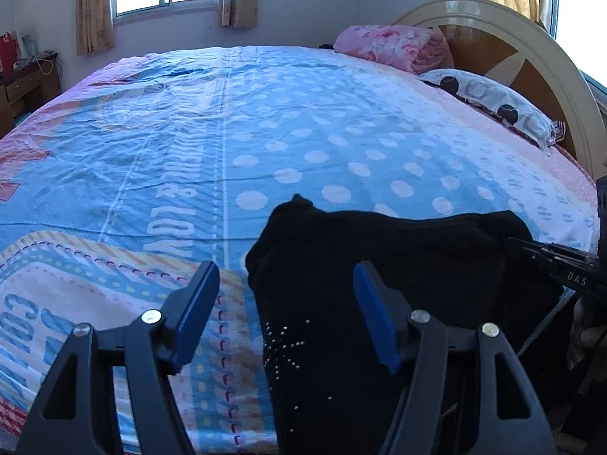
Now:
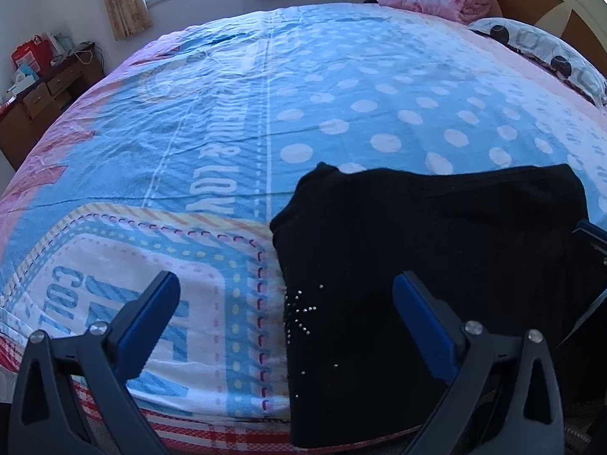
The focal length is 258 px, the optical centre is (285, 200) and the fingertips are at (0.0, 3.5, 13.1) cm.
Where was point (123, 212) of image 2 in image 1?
[79, 245]
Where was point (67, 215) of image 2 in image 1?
[19, 239]
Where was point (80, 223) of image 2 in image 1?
[34, 251]
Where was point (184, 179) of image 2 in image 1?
[141, 218]
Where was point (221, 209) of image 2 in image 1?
[179, 251]
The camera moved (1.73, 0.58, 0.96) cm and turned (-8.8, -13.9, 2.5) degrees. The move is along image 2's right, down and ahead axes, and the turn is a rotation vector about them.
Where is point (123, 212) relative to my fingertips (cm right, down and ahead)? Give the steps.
Same point in image 1: (79, 245)
Lens distortion: too large to triangulate
Depth ~ 21.8 cm
Right of the camera ~ -15.9 cm
Down from the camera ~ 1.2 cm
From the fingertips = (right, down, depth) - fingertips = (-15.9, 1.2, 21.8) - (0.0, 3.5, 13.1) = (-15.9, -2.3, 8.7) cm
Between the fingers? no
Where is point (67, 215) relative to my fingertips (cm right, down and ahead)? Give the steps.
Same point in image 1: (19, 239)
Lens distortion: too large to triangulate
Depth ~ 21.9 cm
Right of the camera ~ -25.3 cm
Down from the camera ~ 1.7 cm
From the fingertips = (right, down, depth) - fingertips = (-25.3, 1.7, 21.9) - (0.0, 3.5, 13.1) = (-25.3, -1.8, 8.8) cm
Between the fingers? no
